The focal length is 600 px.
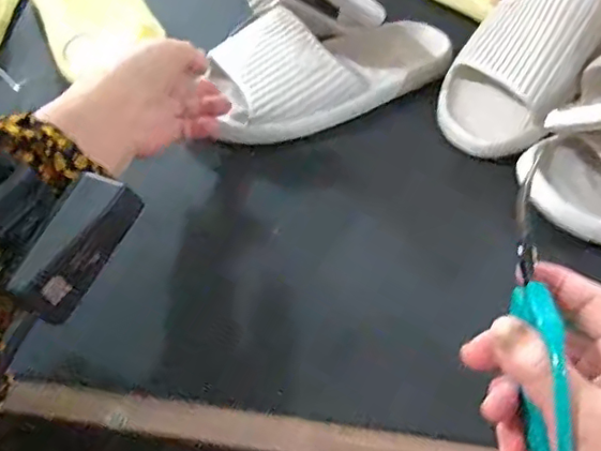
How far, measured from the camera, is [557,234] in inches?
15.86

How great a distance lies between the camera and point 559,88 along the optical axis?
1.485ft

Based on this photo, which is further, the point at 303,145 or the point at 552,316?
the point at 303,145

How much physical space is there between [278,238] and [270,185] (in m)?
0.042

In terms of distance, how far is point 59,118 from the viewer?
1.104 ft

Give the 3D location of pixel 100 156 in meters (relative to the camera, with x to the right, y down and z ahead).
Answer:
(-0.120, -0.041, 0.373)

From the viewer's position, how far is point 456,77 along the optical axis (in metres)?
0.517

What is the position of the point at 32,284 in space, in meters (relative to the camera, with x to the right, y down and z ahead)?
(-0.118, 0.026, 0.278)

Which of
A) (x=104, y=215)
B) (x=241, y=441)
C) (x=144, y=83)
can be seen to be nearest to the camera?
(x=104, y=215)

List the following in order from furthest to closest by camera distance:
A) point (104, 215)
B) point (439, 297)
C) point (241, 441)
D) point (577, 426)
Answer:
point (439, 297), point (241, 441), point (104, 215), point (577, 426)

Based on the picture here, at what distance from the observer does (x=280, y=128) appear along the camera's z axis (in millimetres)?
487

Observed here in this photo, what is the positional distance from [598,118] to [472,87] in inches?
5.08

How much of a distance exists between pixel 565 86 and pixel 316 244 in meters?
0.230

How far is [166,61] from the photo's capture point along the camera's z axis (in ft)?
1.253

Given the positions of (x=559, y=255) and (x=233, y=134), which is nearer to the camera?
(x=559, y=255)

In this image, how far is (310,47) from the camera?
1.644 ft

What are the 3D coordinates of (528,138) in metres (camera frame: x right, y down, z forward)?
(0.180, -0.069, 0.462)

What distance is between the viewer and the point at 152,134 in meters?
0.416

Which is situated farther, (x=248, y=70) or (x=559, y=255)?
(x=248, y=70)

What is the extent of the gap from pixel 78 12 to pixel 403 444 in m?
0.478

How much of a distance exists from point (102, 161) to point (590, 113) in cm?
32.3

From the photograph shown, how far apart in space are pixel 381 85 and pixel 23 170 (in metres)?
0.317

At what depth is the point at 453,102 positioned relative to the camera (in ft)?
1.664
